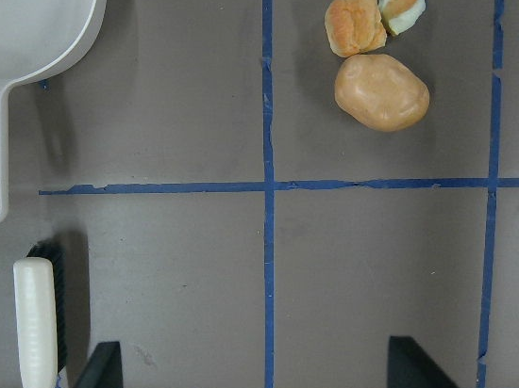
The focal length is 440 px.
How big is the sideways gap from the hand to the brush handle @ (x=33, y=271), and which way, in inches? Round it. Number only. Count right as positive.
-8
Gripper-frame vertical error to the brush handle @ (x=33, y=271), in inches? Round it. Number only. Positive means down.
2
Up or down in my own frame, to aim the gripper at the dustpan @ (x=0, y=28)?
up
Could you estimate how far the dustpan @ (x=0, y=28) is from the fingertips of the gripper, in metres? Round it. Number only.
0.45
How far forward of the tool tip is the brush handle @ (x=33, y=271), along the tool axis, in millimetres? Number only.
266
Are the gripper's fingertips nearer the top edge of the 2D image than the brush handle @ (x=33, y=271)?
no
